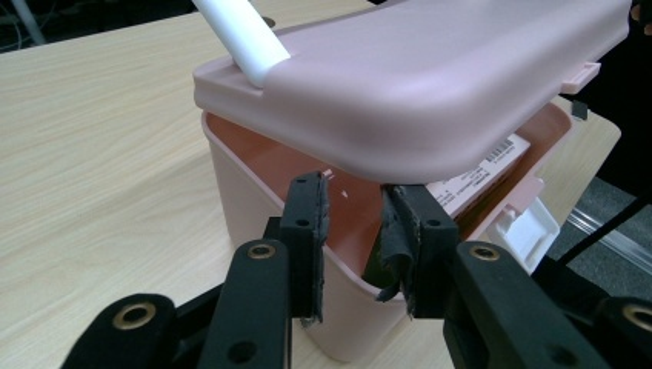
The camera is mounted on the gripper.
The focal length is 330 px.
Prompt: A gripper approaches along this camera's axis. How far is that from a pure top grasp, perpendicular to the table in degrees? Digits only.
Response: 42

